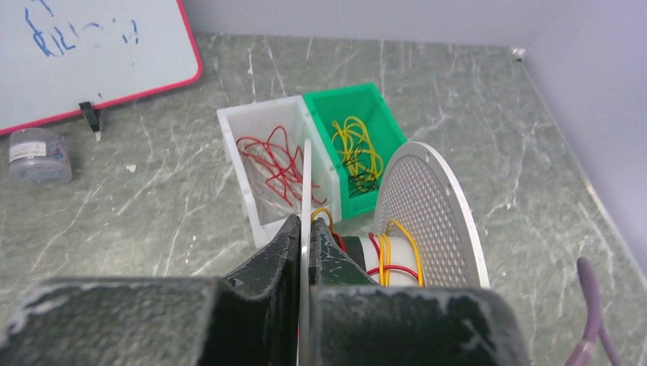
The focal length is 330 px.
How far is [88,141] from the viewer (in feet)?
1.499

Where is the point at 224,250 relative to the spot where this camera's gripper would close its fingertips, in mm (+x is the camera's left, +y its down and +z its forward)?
(122, 68, 281)

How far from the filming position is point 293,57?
1.996 ft

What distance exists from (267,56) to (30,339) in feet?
2.042

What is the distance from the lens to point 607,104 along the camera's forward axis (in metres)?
0.630

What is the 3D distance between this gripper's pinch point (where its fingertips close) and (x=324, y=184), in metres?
0.299

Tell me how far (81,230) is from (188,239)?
12.8 centimetres

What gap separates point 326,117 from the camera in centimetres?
51.3

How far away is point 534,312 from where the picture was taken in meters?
0.482

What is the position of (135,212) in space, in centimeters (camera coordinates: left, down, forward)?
(24.5, 3.6, 42.8)

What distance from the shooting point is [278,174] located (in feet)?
1.515

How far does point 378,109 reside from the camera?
504 mm

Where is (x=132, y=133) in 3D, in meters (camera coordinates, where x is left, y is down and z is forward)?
(0.277, -0.075, 0.476)

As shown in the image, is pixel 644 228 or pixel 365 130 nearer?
pixel 365 130

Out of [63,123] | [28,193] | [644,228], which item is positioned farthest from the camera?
[644,228]

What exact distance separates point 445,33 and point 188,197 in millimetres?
617

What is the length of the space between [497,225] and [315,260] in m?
0.531

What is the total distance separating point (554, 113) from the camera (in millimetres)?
727

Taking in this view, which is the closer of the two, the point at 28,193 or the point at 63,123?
the point at 28,193

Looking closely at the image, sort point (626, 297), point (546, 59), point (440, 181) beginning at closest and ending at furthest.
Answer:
point (440, 181) → point (626, 297) → point (546, 59)

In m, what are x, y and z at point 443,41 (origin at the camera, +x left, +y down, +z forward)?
(-0.266, -0.315, 0.719)

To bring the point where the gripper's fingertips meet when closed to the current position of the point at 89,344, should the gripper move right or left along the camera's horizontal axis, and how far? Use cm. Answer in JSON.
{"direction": "left", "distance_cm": 1.6}

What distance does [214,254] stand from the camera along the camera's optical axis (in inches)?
16.75

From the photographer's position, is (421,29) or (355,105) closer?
(355,105)

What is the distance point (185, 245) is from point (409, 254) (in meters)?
0.335

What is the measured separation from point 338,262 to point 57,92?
0.499m

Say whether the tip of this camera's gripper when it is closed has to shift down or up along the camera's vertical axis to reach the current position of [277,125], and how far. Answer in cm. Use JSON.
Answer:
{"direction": "up", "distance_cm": 10.6}
